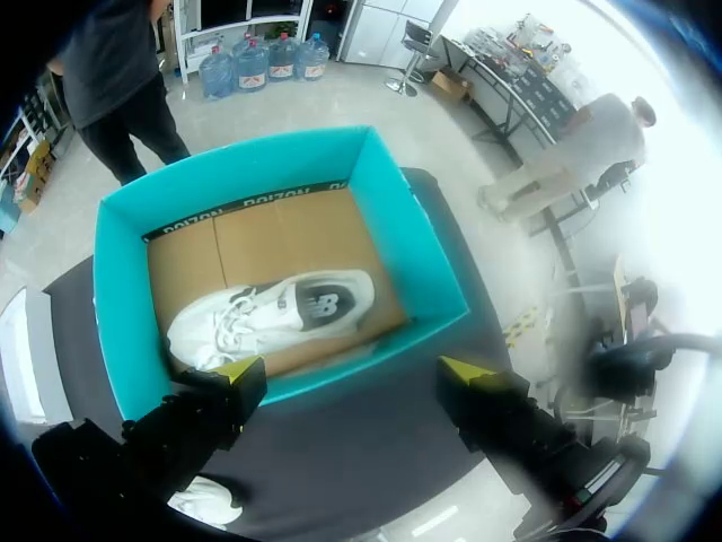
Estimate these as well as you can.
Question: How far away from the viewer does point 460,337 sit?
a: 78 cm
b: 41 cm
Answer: b

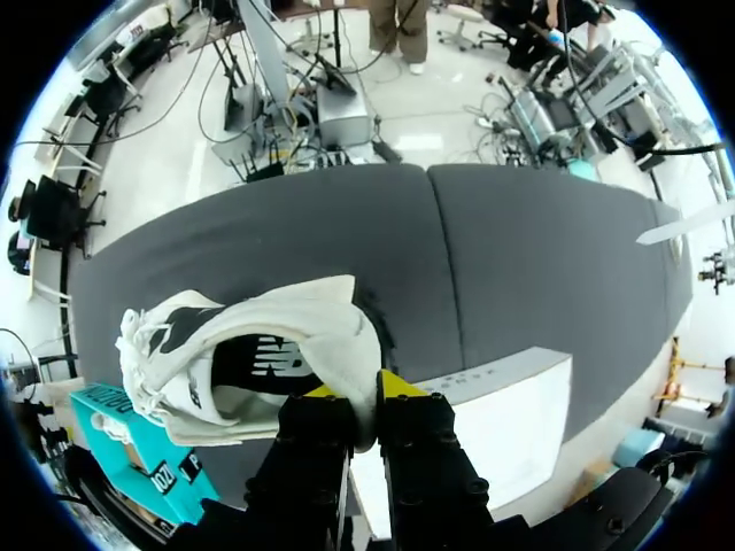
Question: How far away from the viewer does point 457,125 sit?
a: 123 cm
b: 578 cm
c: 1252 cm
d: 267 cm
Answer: a

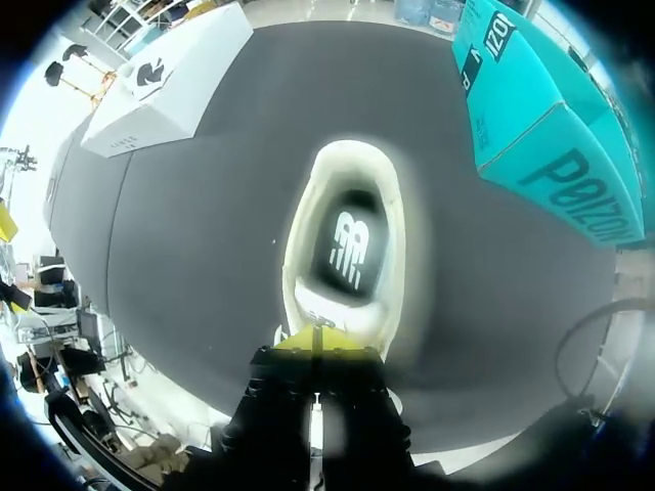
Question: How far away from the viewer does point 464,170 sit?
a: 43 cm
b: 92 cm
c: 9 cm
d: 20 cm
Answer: d

